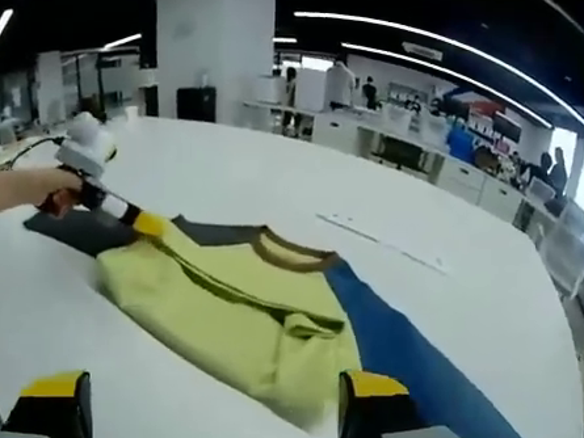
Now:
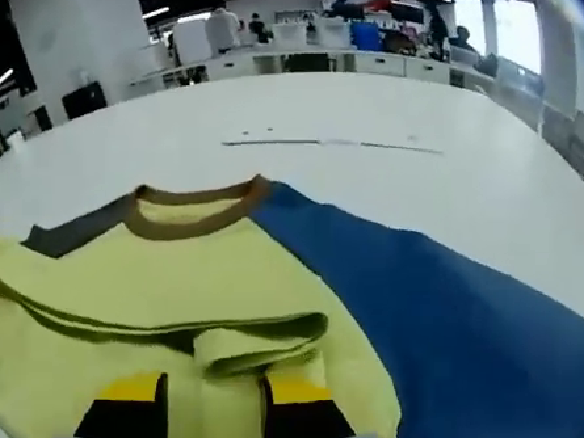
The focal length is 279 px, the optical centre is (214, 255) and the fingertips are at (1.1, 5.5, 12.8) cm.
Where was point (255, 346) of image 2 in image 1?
[313, 326]
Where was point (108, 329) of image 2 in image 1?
[243, 295]
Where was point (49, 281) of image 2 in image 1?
[204, 259]
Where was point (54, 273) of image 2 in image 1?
[204, 255]
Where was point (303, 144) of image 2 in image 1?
[367, 239]
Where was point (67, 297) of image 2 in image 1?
[217, 273]
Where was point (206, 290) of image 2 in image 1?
[293, 298]
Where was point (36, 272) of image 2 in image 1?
[193, 250]
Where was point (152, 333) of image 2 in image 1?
[269, 306]
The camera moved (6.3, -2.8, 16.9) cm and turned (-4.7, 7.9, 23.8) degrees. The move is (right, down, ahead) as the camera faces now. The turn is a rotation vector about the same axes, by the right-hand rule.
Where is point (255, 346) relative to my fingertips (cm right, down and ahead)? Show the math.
Same point in image 1: (313, 326)
Lens distortion: small
With the camera's turn undone = (313, 326) rotated by (4.7, -7.9, -23.8) degrees = (286, 265)
Disparity in y = 265 - 346 = -81 px
Pixels from centre = 265 - 255 = 10 px
Depth = (focal length * move down - pixels from centre * move ahead) / disparity = (279 * (-2.8) - 10 * 16.9) / (-81) = (-781.2 - 169) / (-81) = -950.2 / (-81) = 11.7 cm
Right of the camera ≈ 1.8 cm
Down from the camera ≈ 4.0 cm
Offset = (right, down, depth) - fingertips = (1.8, 4.0, 11.7) - (1.1, 5.5, 12.8) = (0.7, -1.5, -1.1) cm
Would the fingertips close on that exact spot? maybe
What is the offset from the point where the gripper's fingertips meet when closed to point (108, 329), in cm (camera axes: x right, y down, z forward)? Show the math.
Same point in image 1: (243, 295)
Lens distortion: too large to triangulate
Depth by eye ≈ 15.1 cm
Right of the camera ≈ -6.3 cm
Down from the camera ≈ 4.4 cm
Offset = (right, down, depth) - fingertips = (-6.3, 4.4, 15.1) - (1.1, 5.5, 12.8) = (-7.4, -1.1, 2.3) cm
Would the fingertips close on that exact spot? no
